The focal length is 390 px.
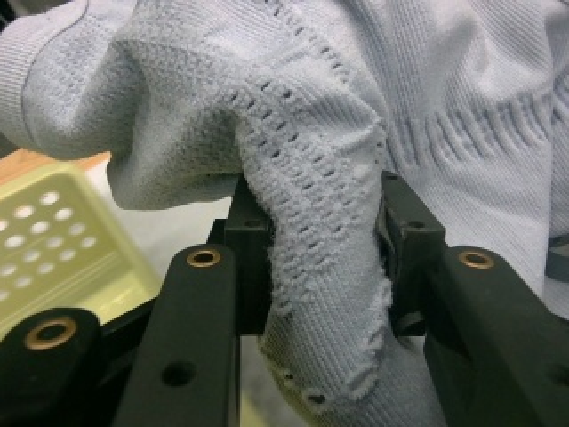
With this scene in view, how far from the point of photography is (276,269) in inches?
3.43

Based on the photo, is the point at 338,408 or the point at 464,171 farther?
the point at 464,171

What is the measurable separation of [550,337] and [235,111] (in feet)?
0.25

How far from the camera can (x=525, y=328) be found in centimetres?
6.0

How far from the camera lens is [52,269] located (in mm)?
256

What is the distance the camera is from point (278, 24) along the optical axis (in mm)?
95

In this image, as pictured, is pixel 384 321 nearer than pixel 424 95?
Yes

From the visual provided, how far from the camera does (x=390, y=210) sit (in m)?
0.09

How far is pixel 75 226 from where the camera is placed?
24.8 centimetres

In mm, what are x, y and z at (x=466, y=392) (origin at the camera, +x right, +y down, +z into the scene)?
(32, 32, 67)

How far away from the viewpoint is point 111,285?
0.27 metres

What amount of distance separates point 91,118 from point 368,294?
103 millimetres

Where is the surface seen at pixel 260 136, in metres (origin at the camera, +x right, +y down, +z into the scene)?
(-0.006, -0.018, 0.091)

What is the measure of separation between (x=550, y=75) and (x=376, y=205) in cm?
9.2

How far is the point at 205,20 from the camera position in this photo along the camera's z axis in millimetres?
93

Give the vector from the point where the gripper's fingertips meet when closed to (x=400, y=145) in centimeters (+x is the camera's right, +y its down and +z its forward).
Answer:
(3.0, -1.7, 1.3)

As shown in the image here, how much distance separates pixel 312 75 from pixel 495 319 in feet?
0.21

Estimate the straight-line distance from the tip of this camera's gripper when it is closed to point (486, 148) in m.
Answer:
0.06

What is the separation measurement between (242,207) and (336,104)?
33 mm

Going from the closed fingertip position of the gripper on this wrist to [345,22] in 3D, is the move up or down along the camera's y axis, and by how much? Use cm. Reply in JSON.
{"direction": "up", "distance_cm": 4.6}

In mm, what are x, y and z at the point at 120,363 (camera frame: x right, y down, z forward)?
(-30, 27, 70)

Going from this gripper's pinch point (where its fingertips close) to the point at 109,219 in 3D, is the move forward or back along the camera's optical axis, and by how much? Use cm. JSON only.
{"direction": "forward", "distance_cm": 13.1}

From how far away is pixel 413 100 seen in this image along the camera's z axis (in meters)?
0.12

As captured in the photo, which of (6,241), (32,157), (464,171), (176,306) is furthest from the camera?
(32,157)

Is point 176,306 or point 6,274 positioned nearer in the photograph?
point 176,306

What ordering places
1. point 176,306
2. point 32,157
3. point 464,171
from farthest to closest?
point 32,157 → point 464,171 → point 176,306

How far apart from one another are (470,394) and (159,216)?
272 mm
